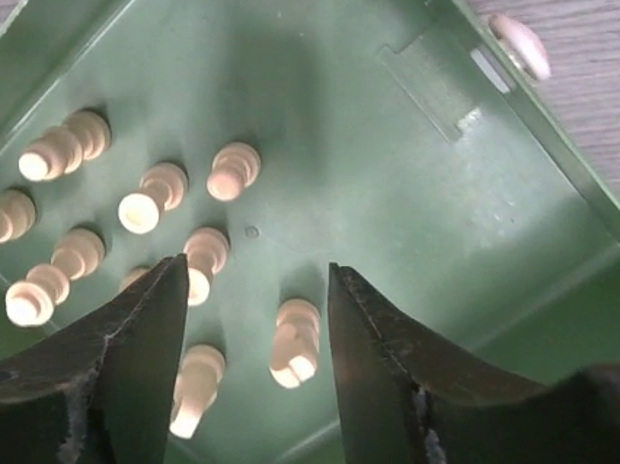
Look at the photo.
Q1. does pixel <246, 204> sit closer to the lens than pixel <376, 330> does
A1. Nope.

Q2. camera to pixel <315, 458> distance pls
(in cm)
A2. ~24 cm.

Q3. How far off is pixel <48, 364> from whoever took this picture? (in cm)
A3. ~8 cm.

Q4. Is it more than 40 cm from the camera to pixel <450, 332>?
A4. Nope.

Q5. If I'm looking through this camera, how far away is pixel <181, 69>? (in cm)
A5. ~19 cm.

